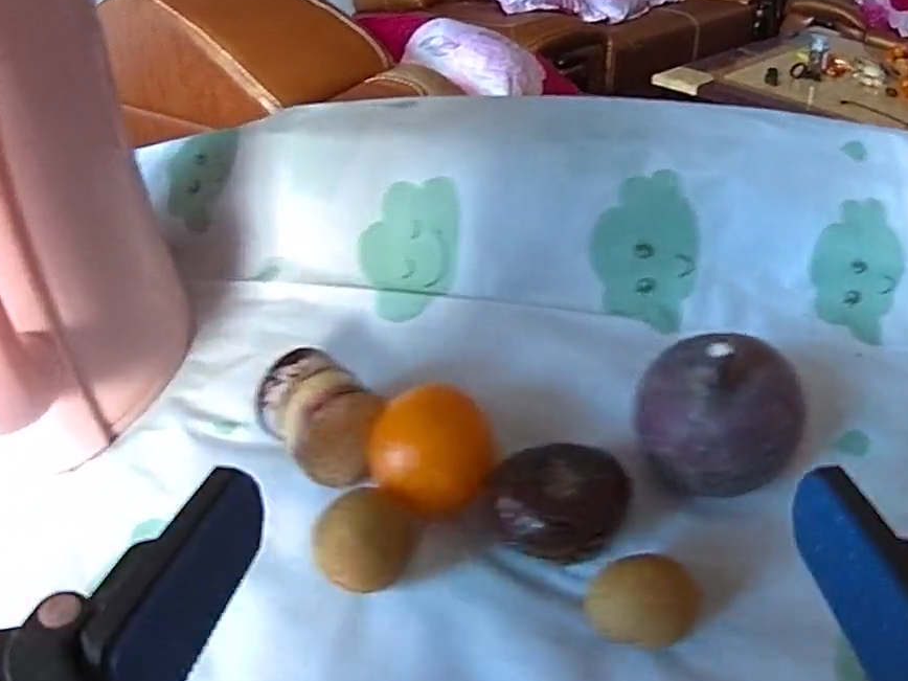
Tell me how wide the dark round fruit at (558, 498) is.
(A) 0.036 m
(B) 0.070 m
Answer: A
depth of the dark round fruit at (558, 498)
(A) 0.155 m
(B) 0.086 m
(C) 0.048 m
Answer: A
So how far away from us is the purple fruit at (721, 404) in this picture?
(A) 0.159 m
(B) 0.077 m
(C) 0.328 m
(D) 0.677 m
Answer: A
